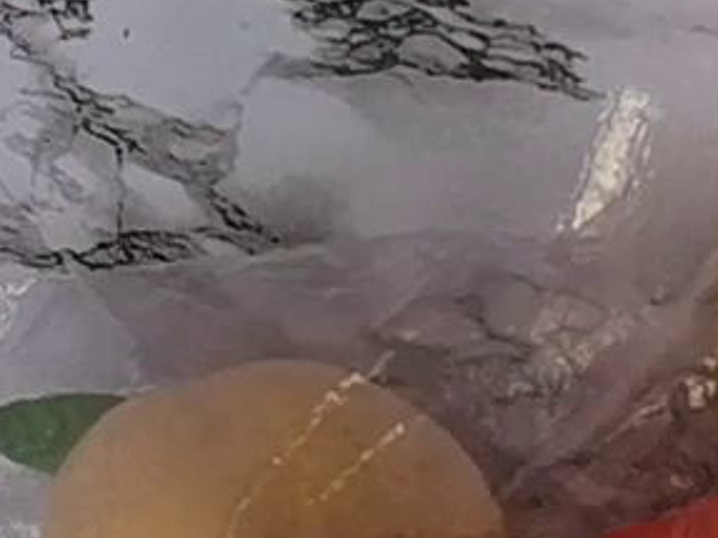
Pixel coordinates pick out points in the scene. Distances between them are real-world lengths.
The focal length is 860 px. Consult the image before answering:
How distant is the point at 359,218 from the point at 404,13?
1.90 inches

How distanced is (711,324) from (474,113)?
0.068 m

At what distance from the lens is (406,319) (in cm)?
18.0

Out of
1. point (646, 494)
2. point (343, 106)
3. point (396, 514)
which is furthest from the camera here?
point (343, 106)

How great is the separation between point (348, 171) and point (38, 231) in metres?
0.076

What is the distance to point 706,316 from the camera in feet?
0.558

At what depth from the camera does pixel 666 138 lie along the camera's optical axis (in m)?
0.176

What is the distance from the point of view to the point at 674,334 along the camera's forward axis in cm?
17.1

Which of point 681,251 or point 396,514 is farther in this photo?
point 681,251

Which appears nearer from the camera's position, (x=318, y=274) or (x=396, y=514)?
(x=396, y=514)

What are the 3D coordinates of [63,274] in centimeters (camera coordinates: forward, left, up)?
(19.4, 6.9, -0.2)

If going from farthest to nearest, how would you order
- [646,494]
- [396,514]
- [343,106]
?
[343,106] → [646,494] → [396,514]

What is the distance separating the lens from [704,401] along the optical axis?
0.551ft

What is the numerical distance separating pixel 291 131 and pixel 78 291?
2.43 inches

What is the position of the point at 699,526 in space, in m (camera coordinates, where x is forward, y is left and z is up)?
(0.128, -0.054, -0.042)

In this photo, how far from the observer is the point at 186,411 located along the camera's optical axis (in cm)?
13.2

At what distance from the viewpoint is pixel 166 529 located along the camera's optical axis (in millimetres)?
119

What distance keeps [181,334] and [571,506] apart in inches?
3.57

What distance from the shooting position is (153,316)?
189mm

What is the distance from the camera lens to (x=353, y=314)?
182mm

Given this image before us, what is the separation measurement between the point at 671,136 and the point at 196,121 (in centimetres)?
10.7

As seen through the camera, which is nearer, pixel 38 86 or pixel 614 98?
pixel 614 98

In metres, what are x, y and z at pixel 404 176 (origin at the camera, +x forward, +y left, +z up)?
(0.184, -0.010, 0.020)
